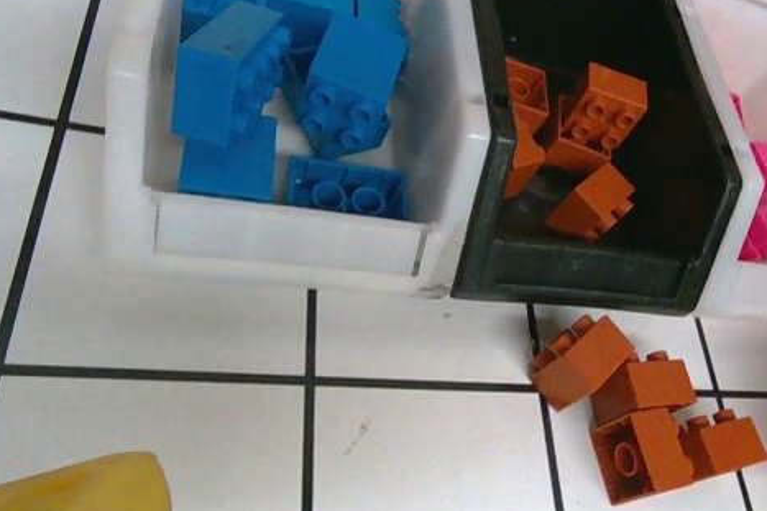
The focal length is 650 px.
Input: If the photo were rotated 180 degrees, which side would the black container at [562, 5] end up on, left or right?
Output: left
Input: To drag the blue brick at [237, 171] away from the centre of the photo, which way should it be pulled, right or left?
Output: left
Input: If this image is rotated 90 degrees clockwise, would the blue lego at [229, 64] end up below or above the gripper?
Output: above
